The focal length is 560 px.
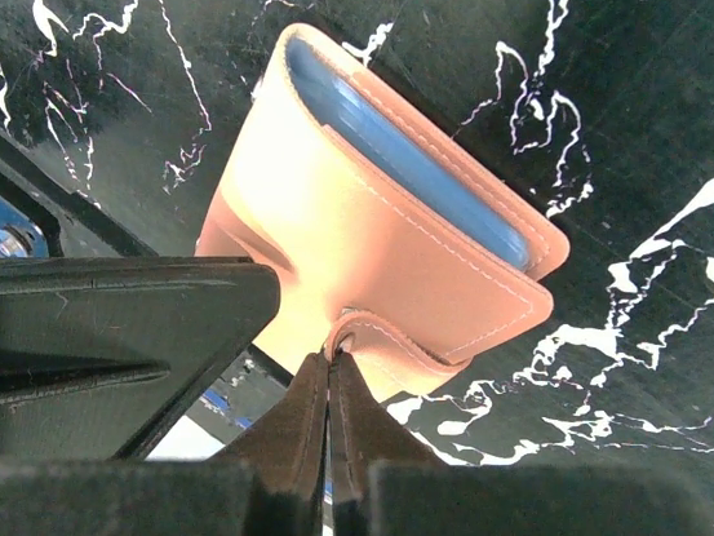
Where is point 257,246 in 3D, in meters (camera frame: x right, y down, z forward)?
(-0.027, -0.006, 0.150)

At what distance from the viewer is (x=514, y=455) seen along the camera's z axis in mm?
181

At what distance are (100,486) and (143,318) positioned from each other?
0.10 meters

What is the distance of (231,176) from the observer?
0.14 meters

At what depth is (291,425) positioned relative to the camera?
9.0 cm

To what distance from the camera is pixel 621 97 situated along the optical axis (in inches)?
3.73

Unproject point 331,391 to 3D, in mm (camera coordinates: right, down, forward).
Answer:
(-5, 25, 111)

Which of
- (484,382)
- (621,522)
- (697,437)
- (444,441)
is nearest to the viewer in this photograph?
(621,522)

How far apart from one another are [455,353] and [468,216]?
3.8cm

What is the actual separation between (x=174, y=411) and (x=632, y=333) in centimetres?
10.6

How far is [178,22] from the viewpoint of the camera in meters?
0.13

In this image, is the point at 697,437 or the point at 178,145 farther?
the point at 178,145

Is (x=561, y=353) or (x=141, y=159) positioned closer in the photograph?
(x=561, y=353)

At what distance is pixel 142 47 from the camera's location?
14.6cm

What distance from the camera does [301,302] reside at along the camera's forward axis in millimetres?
156

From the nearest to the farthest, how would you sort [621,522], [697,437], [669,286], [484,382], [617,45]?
[621,522], [617,45], [669,286], [697,437], [484,382]

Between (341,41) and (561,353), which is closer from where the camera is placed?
(341,41)

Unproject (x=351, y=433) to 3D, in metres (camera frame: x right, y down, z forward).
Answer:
(-0.001, 0.026, 0.087)

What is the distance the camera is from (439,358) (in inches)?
5.61

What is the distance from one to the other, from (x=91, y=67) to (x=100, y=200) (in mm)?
66

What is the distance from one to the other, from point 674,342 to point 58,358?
0.13 m

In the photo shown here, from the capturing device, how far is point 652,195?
103mm

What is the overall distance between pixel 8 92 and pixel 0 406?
137 millimetres
